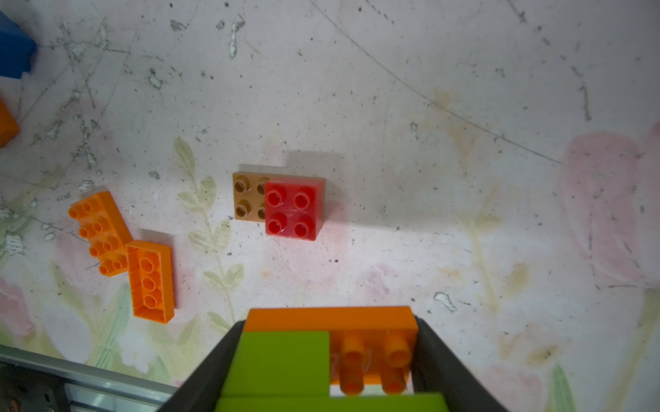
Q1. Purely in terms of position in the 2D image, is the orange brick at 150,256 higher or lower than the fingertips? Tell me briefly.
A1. In the 2D image, the orange brick at 150,256 appears higher than the fingertips.

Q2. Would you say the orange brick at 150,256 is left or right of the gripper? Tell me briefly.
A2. Should be left.

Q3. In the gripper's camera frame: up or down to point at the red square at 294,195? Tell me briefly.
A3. In the picture, up.

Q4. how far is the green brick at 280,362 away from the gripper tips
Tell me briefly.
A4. It measures 0.027 m.

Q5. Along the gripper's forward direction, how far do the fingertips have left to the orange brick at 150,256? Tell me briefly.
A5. 0.083 m along the approach axis.

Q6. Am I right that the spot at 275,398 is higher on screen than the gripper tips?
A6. No.

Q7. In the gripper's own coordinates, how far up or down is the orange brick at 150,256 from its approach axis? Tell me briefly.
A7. Shift 0.031 m down.

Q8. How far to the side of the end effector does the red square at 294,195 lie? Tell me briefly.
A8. 0.020 m left.

